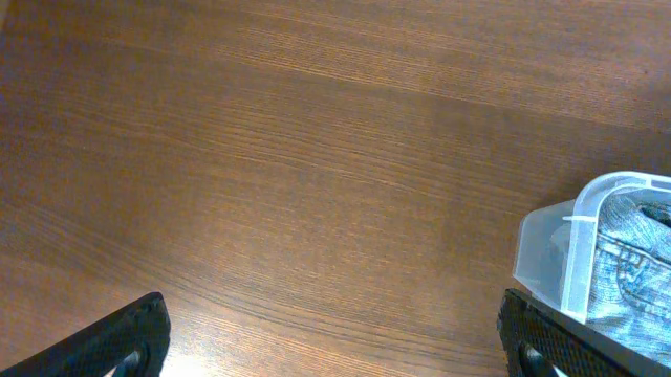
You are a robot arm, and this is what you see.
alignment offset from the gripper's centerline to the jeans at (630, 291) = right 0.19 m and down 0.08 m
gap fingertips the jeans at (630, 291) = 0.22 m
